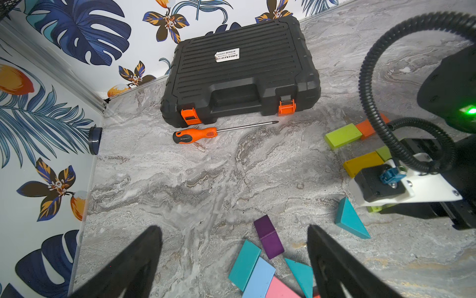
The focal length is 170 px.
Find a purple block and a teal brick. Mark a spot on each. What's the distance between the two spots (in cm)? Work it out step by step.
Purple block: at (269, 237), depth ~ 27.0 cm
Teal brick: at (244, 265), depth ~ 26.8 cm
Gap in the image plane ~ 5.7 cm
Depth gap = 27.0 - 26.8 = 0.2 cm
Straight-line distance = sqrt(gap in the image plane**2 + depth gap**2) = sqrt(5.7**2 + 0.2**2) = 5.7 cm
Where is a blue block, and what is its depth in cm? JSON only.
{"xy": [259, 280], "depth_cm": 25.4}
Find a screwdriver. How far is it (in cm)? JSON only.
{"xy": [195, 135], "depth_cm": 40.4}
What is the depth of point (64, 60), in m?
0.500
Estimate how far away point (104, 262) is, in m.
0.330
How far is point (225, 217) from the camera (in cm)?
32.2
